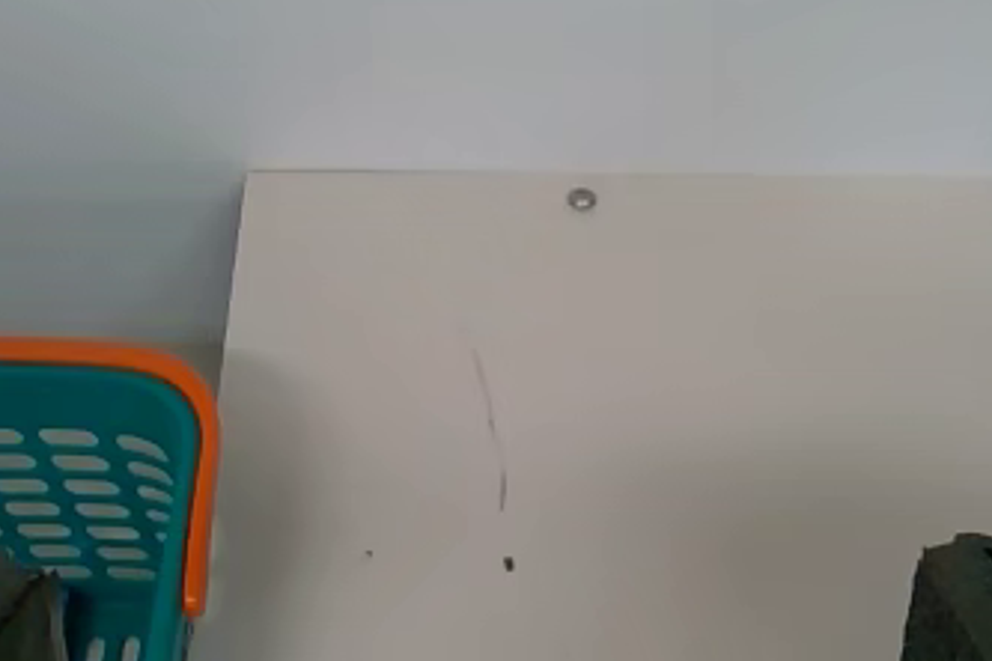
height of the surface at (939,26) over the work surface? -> roughly 9.1 centimeters
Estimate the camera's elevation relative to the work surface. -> roughly 44.0 centimeters
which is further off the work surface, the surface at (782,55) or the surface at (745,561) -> the surface at (782,55)
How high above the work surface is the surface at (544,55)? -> roughly 7.1 centimeters
